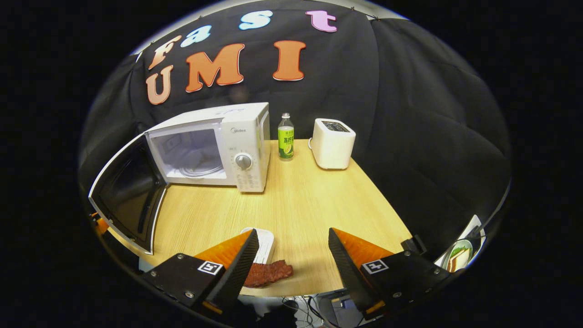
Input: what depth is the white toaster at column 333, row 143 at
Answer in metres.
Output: Looks like 0.459 m.
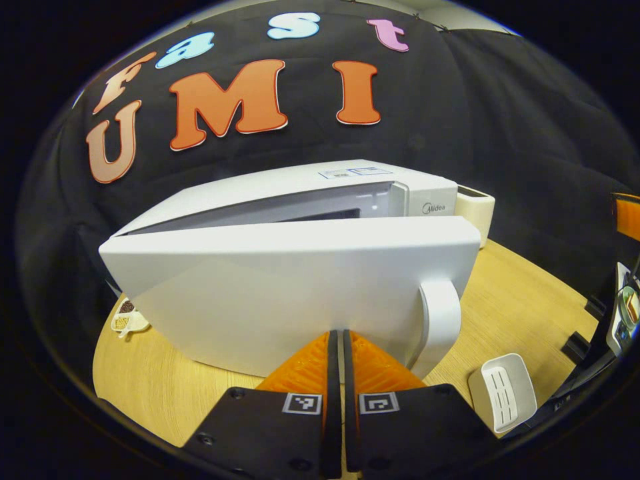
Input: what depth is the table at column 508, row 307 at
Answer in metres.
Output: Looks like 0.292 m.
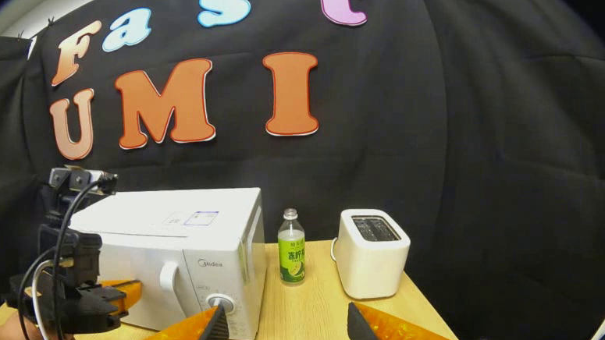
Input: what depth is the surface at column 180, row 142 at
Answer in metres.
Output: Looks like 0.685 m.
